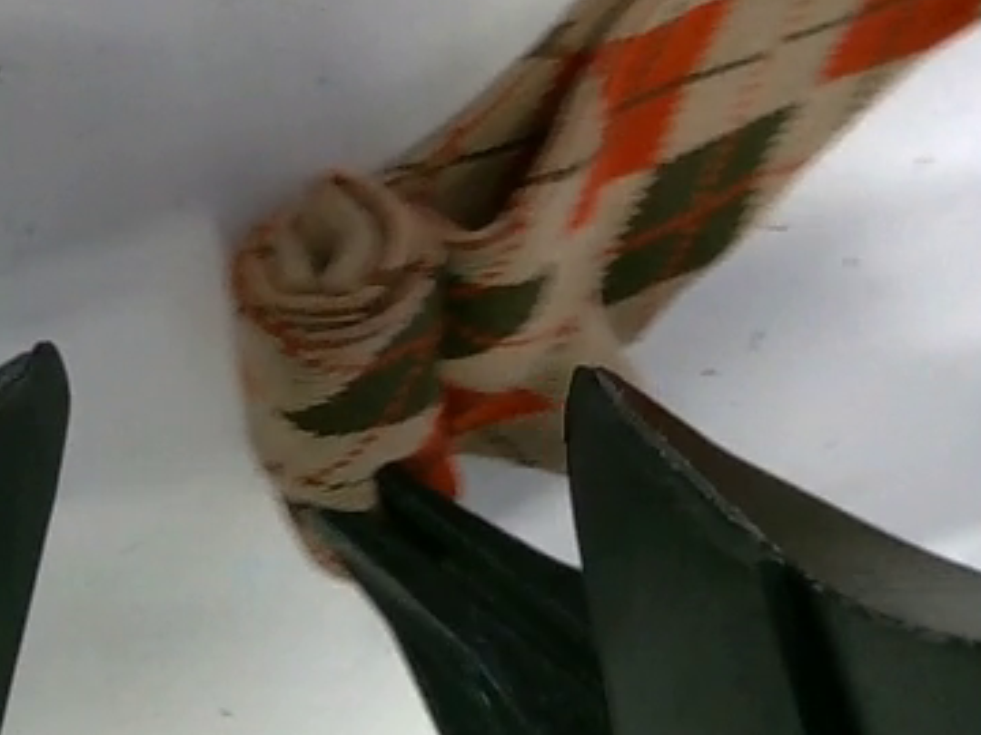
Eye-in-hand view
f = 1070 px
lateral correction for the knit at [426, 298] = Right.
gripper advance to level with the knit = 2.9 cm.
